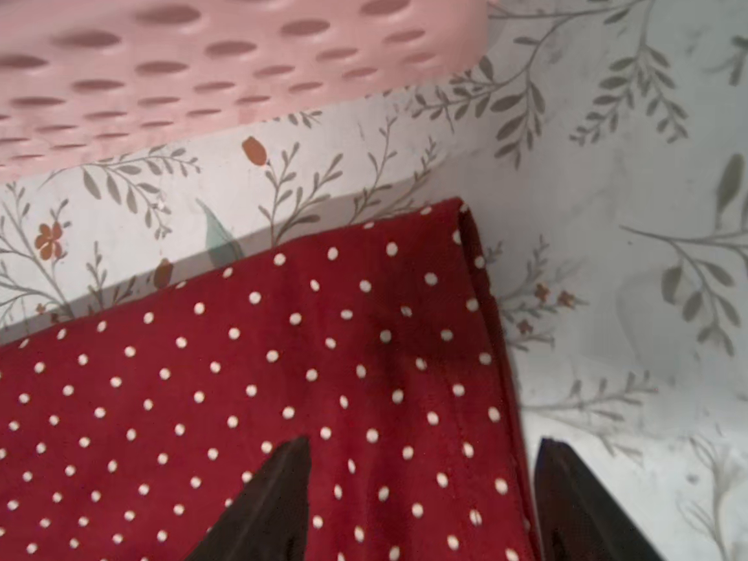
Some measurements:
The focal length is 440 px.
<question>Would a sideways shift to the camera's left take the gripper toward or away from the polka-dot skirt at pixel column 34, row 479?</question>
<answer>Toward</answer>
<question>When the polka-dot skirt at pixel column 34, row 479 is dragged toward the photo's centre, which side of it leads, left or right?</question>
<answer>Right</answer>
<question>Suppose the lens faces north horizontally: is the pink basket at pixel column 34, row 72 more to the west or east of the image centre?</question>
<answer>West</answer>
